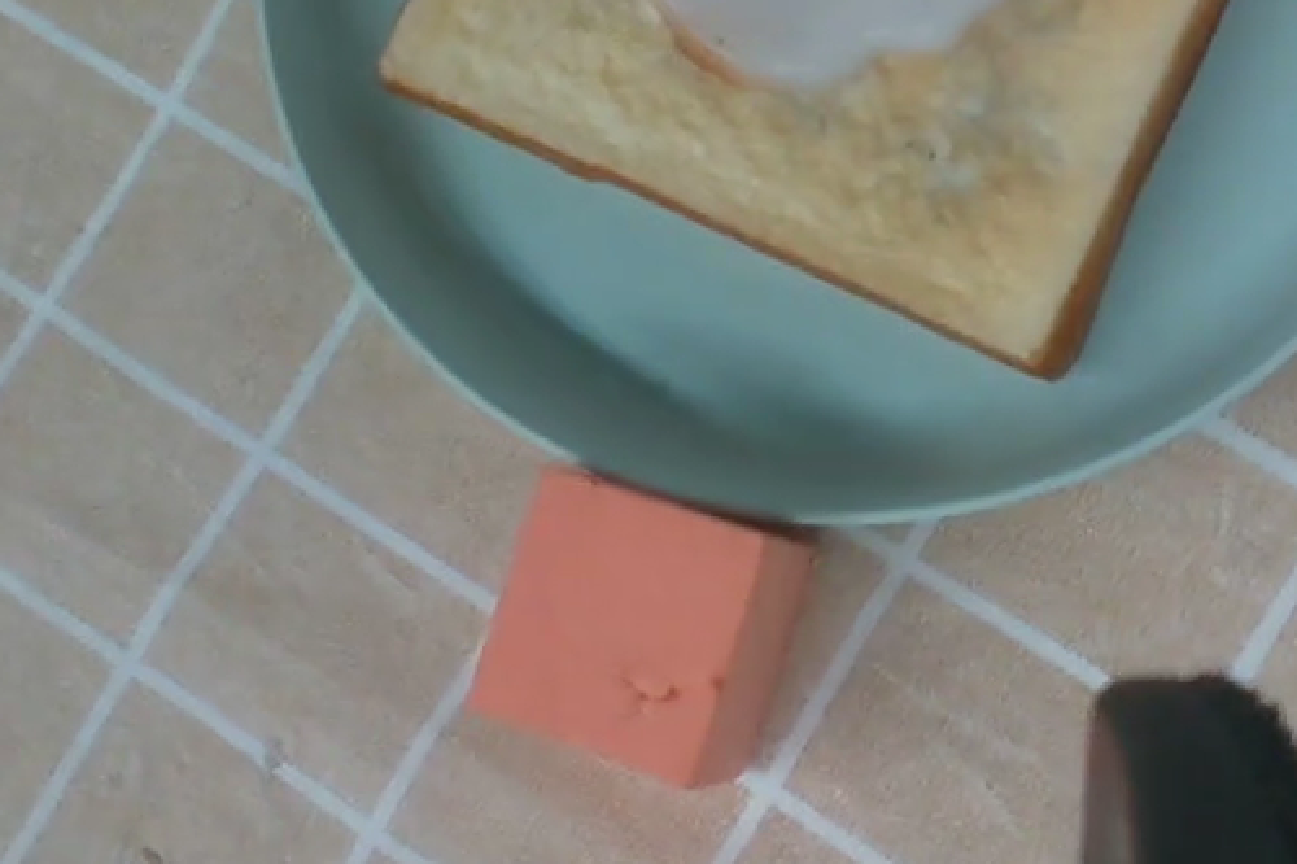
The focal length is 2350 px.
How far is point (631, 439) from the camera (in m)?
0.349
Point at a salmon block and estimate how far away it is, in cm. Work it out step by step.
Position in the image: (652, 600)
Opposite edges: (603, 755), (679, 507)
Span in pixels = √((679 - 603)² + (755 - 507)²) = 259 px
Physical span ≈ 3.5 cm
Distance from the camera = focal length · physical span / span in pixels = 2350 · 3.5 / 259 = 31.8 cm
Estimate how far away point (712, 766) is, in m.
0.328
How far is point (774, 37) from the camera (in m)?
0.346
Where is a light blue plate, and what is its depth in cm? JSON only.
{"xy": [675, 359], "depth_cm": 36.1}
